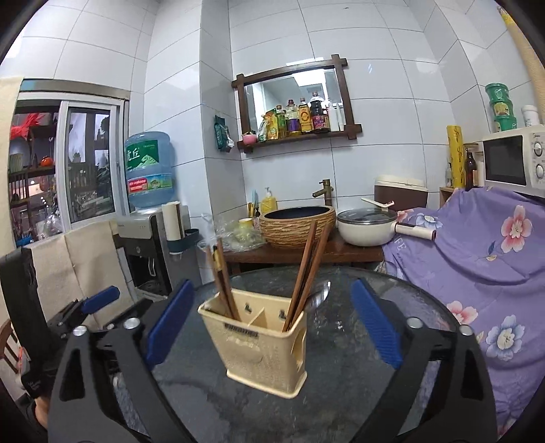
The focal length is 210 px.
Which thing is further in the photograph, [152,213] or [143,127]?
[143,127]

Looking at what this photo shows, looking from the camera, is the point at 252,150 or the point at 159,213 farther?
the point at 252,150

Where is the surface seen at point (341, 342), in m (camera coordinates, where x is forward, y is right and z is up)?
(0.351, 0.137, -0.243)

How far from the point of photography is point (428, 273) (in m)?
0.592

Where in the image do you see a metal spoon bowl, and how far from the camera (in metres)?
(318, 296), 0.234 metres

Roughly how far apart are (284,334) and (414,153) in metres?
1.273

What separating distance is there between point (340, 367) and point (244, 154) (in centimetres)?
130.9

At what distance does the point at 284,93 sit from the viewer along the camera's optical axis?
3.900ft

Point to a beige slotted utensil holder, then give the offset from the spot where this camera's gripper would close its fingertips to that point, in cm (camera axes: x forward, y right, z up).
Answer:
(266, 348), offset (9.3, -0.8, -11.9)

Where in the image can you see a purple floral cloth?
(484, 245)

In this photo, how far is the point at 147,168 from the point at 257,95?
2.843 feet

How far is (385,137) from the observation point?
1048mm

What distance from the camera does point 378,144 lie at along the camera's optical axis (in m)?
1.071

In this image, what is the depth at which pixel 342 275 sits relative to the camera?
0.639 metres

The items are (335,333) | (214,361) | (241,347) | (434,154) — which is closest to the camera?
(241,347)

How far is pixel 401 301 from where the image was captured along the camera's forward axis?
1.402 ft

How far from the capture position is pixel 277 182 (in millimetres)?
1318

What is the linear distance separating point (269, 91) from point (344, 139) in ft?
1.942

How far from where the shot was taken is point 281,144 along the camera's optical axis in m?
1.260

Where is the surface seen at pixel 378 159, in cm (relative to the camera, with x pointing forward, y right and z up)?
(109.0, 63.1, 36.0)
